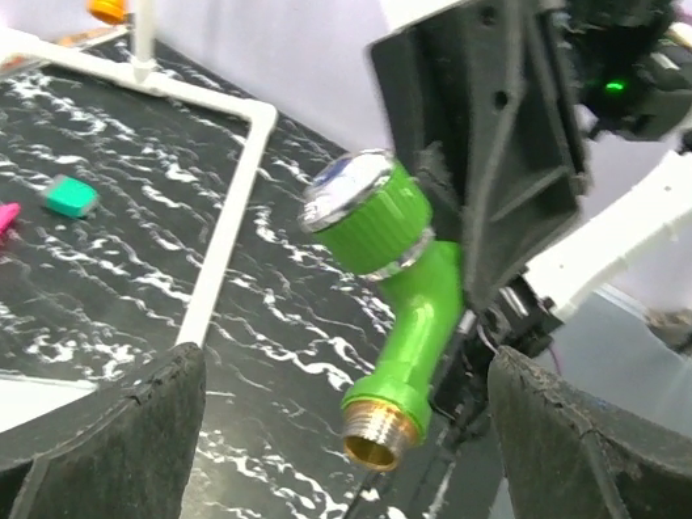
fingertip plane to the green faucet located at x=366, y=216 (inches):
1.9
